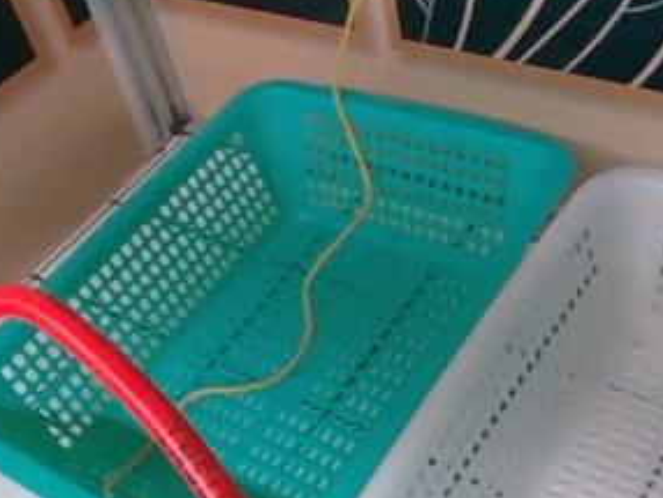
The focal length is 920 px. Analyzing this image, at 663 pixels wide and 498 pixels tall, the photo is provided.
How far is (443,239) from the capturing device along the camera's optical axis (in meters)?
0.671

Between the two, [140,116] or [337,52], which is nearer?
[337,52]

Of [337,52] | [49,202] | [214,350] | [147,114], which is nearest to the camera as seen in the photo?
[214,350]

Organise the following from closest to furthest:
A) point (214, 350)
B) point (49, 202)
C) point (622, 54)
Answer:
point (622, 54) → point (214, 350) → point (49, 202)

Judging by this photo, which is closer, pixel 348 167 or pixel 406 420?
pixel 406 420

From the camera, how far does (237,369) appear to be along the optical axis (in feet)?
2.083

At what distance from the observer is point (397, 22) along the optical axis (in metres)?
0.687

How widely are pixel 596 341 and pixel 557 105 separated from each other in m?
0.173

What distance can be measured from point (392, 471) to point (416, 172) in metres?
0.278

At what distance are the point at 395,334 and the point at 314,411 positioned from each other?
0.265 feet

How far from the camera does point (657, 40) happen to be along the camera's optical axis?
577 millimetres

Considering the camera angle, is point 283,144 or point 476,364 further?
point 283,144

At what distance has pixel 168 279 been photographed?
651mm

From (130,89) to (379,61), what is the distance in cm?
27.2

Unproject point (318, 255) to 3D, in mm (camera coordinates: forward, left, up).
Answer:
(702, 10, -6)

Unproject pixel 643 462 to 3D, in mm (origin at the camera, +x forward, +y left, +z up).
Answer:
(527, -181, -124)

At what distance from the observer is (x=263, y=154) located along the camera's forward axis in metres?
0.705

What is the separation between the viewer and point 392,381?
60.4cm

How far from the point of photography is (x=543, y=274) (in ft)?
1.696

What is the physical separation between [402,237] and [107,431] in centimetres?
25.6

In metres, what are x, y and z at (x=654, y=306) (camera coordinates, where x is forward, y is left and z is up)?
(0.588, -0.205, -0.038)

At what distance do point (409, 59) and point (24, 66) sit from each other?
328mm

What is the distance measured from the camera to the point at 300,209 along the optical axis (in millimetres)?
731
